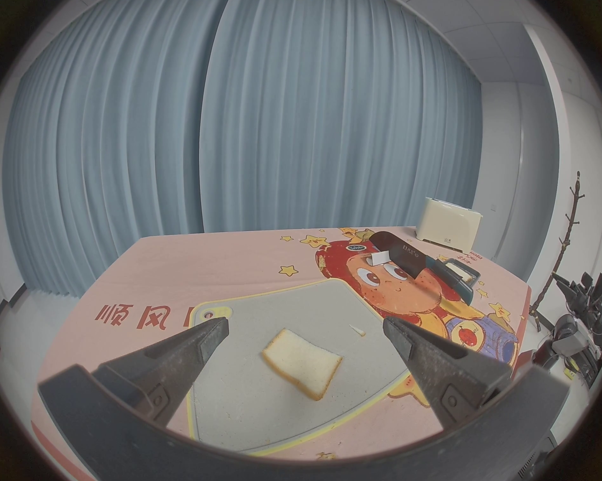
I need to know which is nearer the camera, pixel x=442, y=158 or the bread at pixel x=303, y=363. the bread at pixel x=303, y=363
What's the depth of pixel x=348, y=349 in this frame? around 171 mm
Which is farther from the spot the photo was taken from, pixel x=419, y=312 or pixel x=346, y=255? pixel x=346, y=255
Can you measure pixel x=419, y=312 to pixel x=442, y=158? around 1796 mm
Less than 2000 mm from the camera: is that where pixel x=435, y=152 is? yes
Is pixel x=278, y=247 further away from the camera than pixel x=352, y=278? yes
